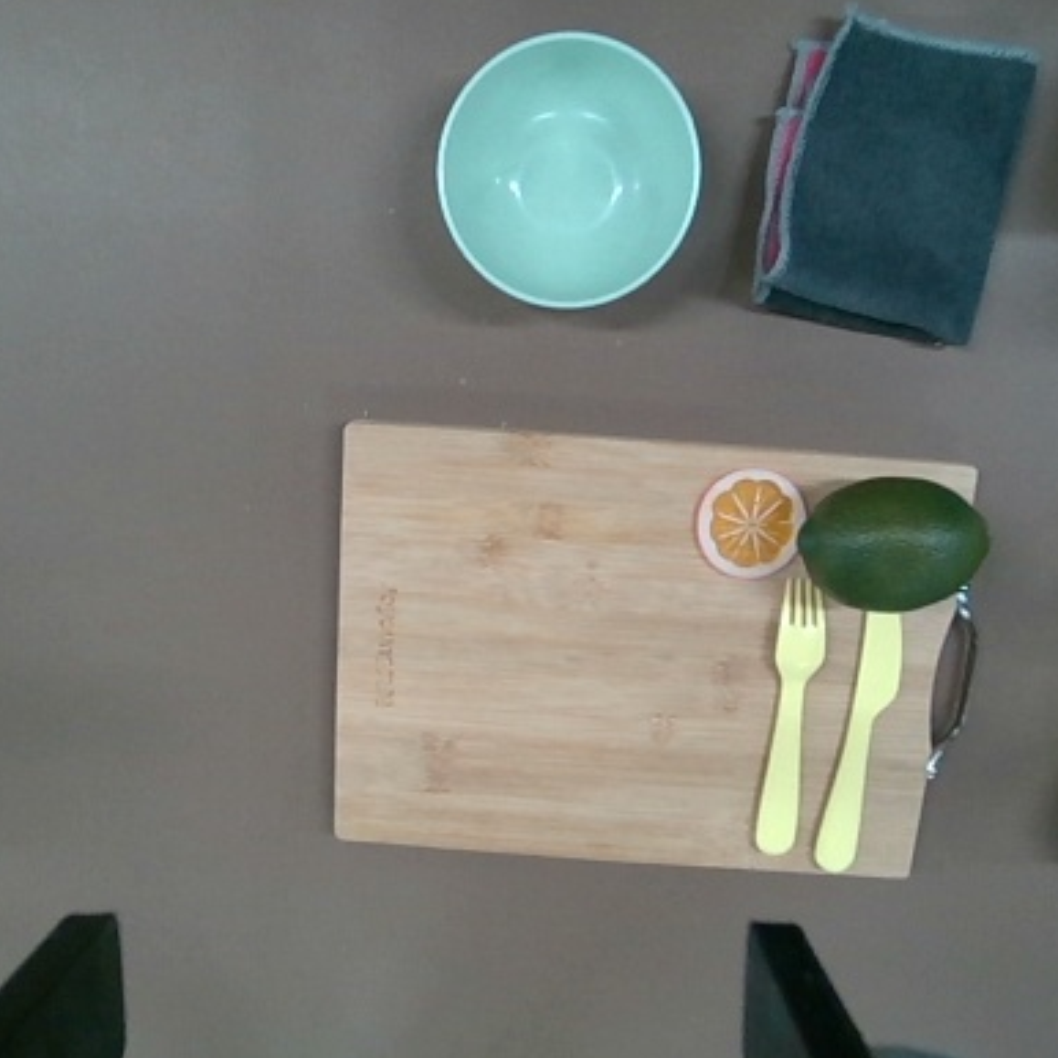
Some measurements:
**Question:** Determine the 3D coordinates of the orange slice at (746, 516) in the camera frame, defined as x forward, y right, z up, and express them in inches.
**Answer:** 21.6, 4.7, 0.9

